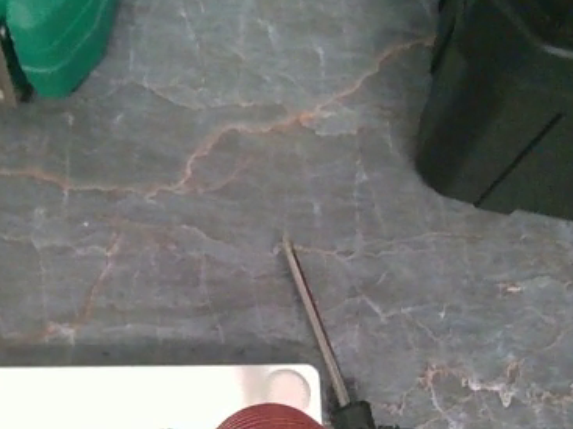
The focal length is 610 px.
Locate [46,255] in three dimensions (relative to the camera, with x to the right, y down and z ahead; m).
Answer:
(-0.100, 0.017, 0.252)

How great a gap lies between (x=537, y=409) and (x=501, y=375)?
1.9 cm

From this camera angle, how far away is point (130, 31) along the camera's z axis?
31.0 cm

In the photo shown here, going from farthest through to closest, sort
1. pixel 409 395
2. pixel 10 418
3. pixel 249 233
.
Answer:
pixel 249 233 → pixel 409 395 → pixel 10 418

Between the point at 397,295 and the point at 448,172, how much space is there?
5.7 centimetres

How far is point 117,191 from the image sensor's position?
0.27m

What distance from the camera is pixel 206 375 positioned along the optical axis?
0.22m

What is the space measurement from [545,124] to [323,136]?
10.5 cm

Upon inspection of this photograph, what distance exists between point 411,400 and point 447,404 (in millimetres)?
15

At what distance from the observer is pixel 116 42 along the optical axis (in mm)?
306

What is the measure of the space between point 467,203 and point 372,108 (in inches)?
2.56

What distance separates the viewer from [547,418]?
0.24 meters

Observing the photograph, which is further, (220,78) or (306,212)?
(220,78)

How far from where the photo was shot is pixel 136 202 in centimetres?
26.7

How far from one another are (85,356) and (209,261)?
0.06m

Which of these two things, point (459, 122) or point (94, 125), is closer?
point (459, 122)

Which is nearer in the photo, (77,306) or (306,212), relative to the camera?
(77,306)

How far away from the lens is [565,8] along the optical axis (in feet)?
0.59

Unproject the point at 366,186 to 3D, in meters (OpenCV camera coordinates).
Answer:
(0.036, -0.012, 0.280)

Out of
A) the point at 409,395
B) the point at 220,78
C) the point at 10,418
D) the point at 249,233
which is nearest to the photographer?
the point at 10,418

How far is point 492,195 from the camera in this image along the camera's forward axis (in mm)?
261

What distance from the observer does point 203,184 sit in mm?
274

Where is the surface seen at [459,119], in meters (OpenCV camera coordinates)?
(0.066, -0.036, 0.237)
